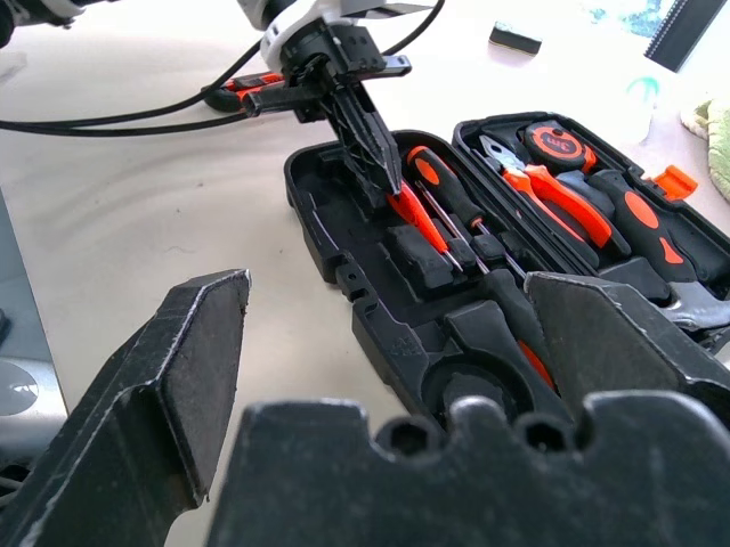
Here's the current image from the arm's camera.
Q1. distance camera the point at 609,218
(in mm)
A1. approx. 338 millimeters

Q2. does the camera sit more than 200 millimeters from the point at 621,160
A2. yes

Q3. Looking at this photo, what's the depth of the point at 675,146? (in mm)
A3. approx. 468 millimeters

Q4. Please tell me the depth of the point at 712,271 as seen from the camera. (in mm)
A4. approx. 312 millimeters

Q5. I need to know: is the point at 468,143 over 600 millimeters from the camera?
A5. no

Q6. At what distance from the camera does the point at 200,382 appear? (in mm)
A6. approx. 69 millimeters

